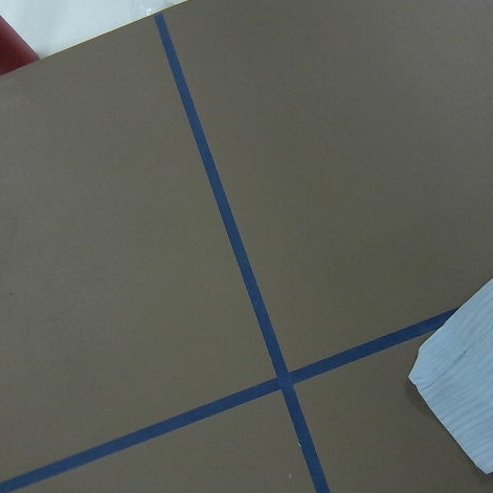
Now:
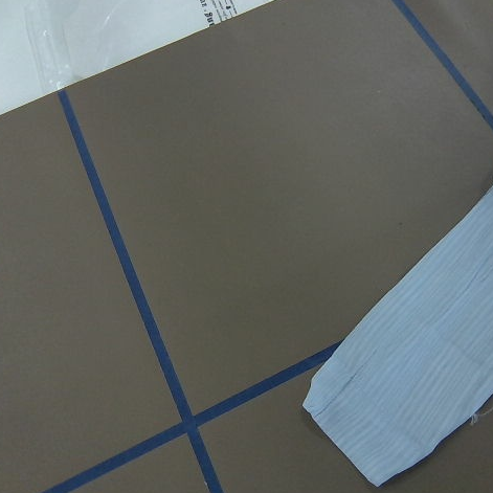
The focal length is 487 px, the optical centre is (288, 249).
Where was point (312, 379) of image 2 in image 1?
[420, 348]
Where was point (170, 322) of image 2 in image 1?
[266, 272]
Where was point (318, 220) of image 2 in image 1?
[437, 173]
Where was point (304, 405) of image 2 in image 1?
[410, 376]
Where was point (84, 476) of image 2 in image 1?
[171, 423]
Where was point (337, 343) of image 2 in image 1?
[451, 311]
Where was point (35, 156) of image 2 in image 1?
[129, 82]
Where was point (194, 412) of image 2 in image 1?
[289, 369]
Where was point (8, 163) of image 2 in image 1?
[101, 89]
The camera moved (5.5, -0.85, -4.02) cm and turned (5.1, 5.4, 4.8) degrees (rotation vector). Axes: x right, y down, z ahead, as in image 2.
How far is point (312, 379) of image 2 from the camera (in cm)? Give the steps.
In image 1: (420, 348)
Lens distortion: small
Corrected for the turn = (420, 348) rotated by (-5.1, -5.4, -4.8) degrees = (384, 382)
Disparity in x = 384 - 312 = 72 px
Pixels from centre = 384 - 288 = 96 px
Depth = (focal length * move right - pixels from centre * move ahead) / disparity = (487 * 5.5 - 96 * (-4.02)) / 72 = (2678.5 - (-385.92)) / 72 = 3064.42 / 72 = 42.6 cm
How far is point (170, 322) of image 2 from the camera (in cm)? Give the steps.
In image 1: (266, 272)
Lens distortion: small
Corrected for the turn = (266, 272) rotated by (-5.1, -5.4, -4.8) degrees = (223, 320)
Disparity in x = 223 - 170 = 53 px
Pixels from centre = 223 - 288 = -65 px
Depth = (focal length * move right - pixels from centre * move ahead) / disparity = (487 * 5.5 - (-65) * (-4.02)) / 53 = (2678.5 - 261.3) / 53 = 2417.2 / 53 = 45.6 cm
